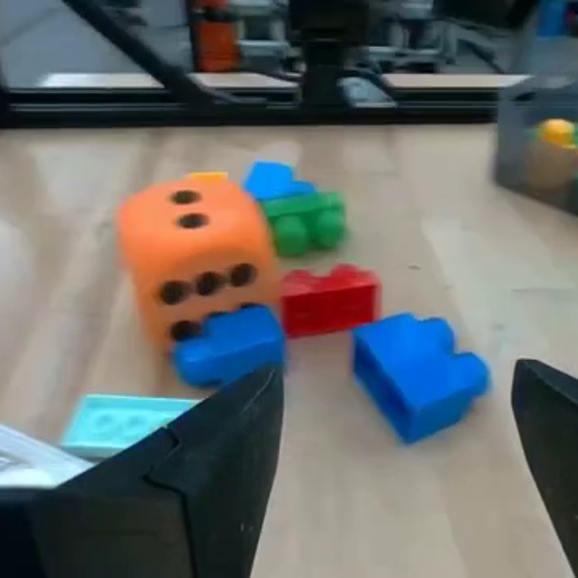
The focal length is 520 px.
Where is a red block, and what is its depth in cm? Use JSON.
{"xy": [331, 304], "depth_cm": 32.9}
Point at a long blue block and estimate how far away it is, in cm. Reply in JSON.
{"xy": [113, 423], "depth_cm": 26.6}
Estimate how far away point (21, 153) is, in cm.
51.8
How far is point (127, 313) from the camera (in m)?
0.346
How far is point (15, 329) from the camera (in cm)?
33.0
